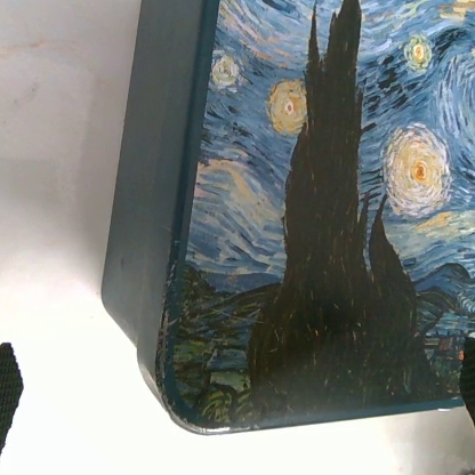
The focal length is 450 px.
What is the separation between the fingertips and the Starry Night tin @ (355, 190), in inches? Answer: 1.8 in
